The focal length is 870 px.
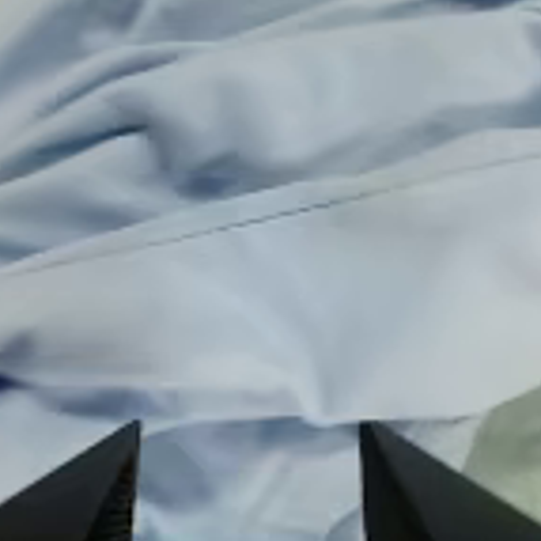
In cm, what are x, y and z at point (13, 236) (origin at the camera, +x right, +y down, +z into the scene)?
(-8.3, -1.1, 27.6)

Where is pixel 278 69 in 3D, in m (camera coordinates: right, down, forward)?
(0.002, -0.068, 0.293)

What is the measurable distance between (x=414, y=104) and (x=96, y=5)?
0.114 m

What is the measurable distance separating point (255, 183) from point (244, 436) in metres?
0.085

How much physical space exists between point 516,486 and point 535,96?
141mm

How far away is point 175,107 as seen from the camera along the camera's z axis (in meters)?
0.285

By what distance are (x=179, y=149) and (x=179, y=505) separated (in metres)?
0.118

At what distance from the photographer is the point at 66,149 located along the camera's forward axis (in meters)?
0.286

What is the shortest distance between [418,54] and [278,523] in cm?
16.8

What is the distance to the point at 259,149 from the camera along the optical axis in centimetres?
29.1

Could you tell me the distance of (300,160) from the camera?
0.969 feet

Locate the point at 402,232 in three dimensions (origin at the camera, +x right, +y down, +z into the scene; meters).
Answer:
(0.043, -0.012, 0.284)

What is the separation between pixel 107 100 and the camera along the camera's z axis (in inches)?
11.20

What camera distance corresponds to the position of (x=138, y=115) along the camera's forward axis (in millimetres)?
285

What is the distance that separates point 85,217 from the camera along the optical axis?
28.0 centimetres

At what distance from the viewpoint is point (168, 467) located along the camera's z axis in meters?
0.284

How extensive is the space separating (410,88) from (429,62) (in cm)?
1.2

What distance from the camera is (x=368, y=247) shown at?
28.3 centimetres
